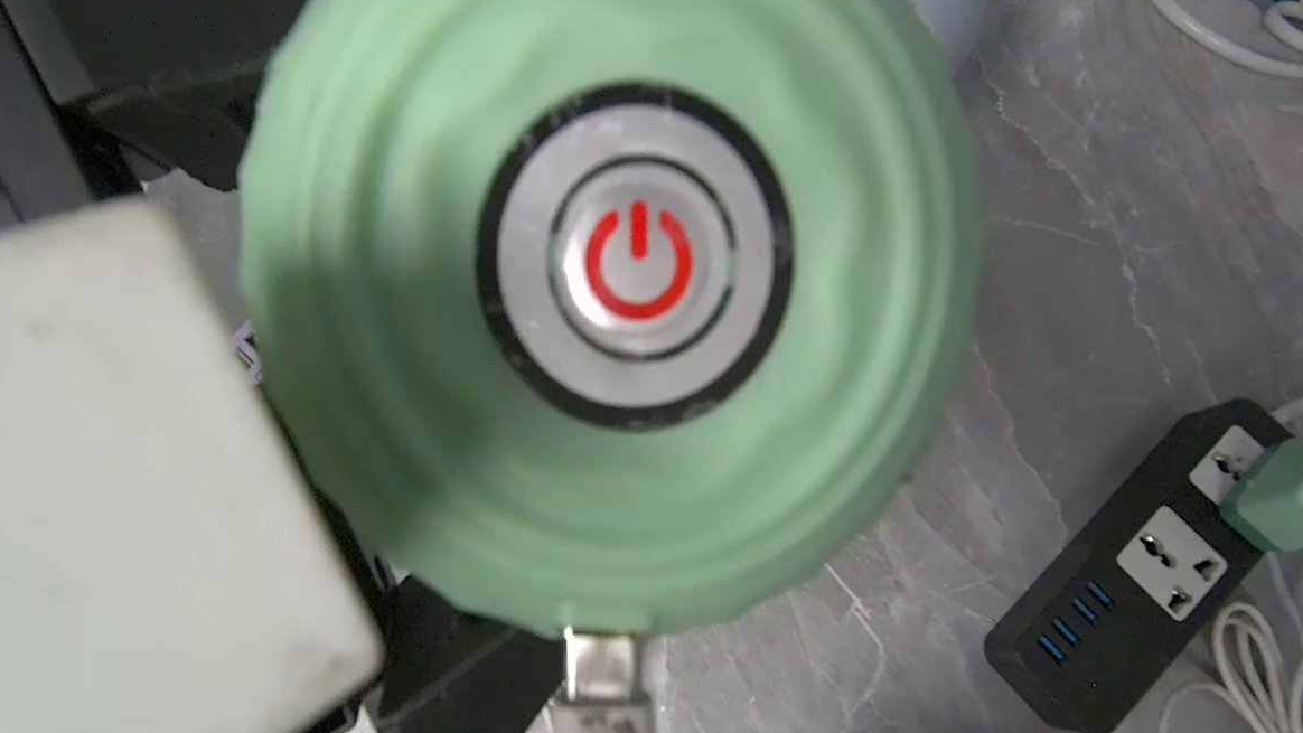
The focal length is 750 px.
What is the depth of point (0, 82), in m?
0.09
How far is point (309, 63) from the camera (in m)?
0.07
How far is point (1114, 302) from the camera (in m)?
0.38
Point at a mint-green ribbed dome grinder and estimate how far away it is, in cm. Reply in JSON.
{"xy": [612, 219], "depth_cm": 7.3}
